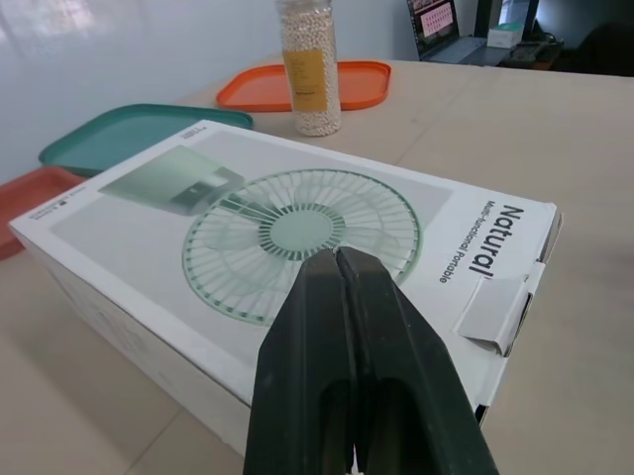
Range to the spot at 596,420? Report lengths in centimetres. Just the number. 18.3
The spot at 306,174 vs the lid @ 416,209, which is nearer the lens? lid @ 416,209
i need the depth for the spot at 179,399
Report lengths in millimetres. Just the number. 196
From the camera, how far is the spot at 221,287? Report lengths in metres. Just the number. 0.155
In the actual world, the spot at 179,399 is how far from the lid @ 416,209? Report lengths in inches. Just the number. 6.0
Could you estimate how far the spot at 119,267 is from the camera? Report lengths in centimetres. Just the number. 16.9
